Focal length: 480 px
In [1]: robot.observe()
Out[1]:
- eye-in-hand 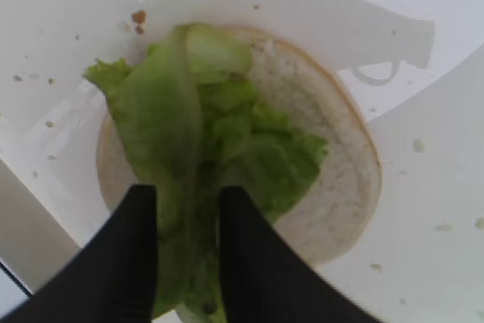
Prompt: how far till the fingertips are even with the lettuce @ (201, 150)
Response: 0.5 inches

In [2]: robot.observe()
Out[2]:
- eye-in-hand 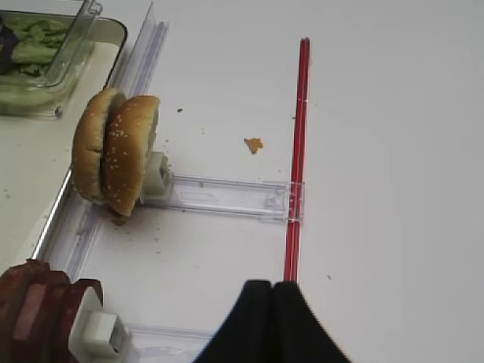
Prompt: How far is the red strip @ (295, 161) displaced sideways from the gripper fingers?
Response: Right by 0.9 inches

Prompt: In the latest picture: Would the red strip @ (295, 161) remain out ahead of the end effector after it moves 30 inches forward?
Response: Nope

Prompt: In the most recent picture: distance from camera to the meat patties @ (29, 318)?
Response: 10.9 inches

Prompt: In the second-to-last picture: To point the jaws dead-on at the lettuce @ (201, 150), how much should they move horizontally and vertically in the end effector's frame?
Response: Right by 0.1 inches, then up by 0.5 inches

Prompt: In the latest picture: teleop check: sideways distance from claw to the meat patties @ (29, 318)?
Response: Left by 5.5 inches

